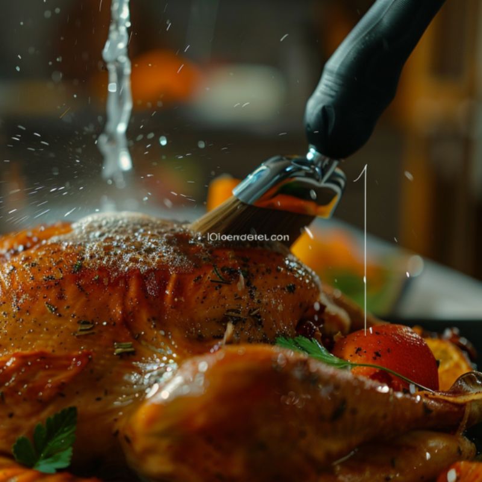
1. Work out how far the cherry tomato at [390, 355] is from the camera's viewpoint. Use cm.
~41.7 centimeters
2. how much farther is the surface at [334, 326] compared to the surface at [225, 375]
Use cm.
~8.4 centimeters
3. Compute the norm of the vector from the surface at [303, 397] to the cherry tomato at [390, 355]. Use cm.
~6.6 centimeters
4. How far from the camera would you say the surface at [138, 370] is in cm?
~39.2 centimeters
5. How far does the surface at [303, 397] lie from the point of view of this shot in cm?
~36.5 centimeters
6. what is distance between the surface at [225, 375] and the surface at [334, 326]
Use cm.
~9.8 centimeters
